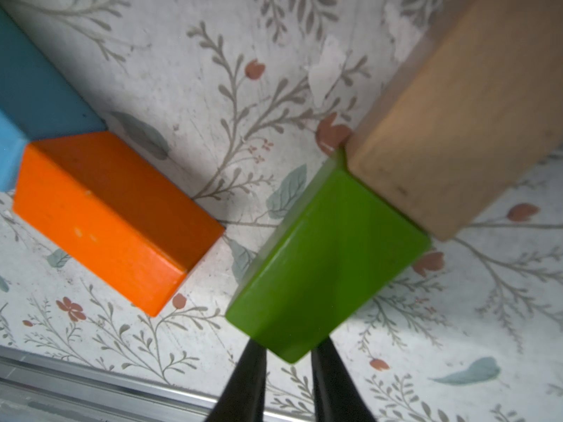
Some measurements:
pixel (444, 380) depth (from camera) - 4.2 in
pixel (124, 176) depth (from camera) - 3.4 in
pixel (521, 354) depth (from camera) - 3.7 in
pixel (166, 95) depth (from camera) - 3.4 in
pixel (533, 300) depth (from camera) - 3.3 in
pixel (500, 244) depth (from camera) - 3.1 in
